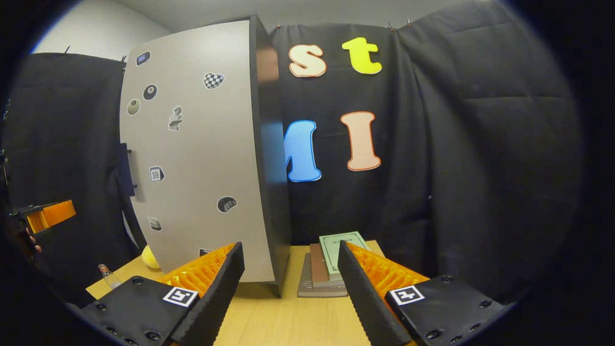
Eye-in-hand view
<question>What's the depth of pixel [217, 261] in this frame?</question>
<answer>around 10.9 centimeters</answer>
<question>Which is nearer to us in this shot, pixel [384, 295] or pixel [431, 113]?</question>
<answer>pixel [384, 295]</answer>
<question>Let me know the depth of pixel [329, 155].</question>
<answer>around 87.1 centimeters</answer>
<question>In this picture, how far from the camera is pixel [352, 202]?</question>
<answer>around 90.9 centimeters</answer>
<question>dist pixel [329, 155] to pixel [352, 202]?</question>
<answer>around 27.9 centimeters</answer>
